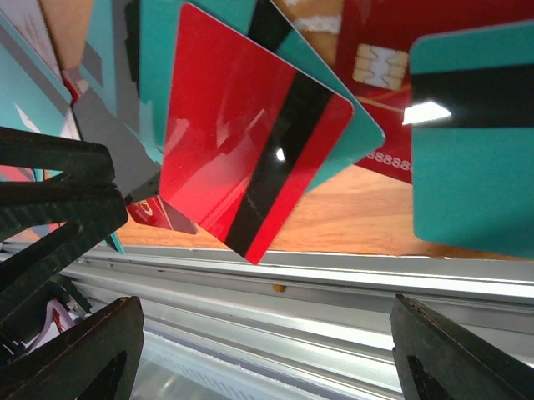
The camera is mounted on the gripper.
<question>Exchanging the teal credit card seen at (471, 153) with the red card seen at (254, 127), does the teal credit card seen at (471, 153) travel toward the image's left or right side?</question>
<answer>left</answer>
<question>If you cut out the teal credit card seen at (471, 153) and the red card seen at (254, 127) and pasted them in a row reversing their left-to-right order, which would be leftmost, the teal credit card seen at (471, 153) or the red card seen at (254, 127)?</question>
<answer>the teal credit card</answer>
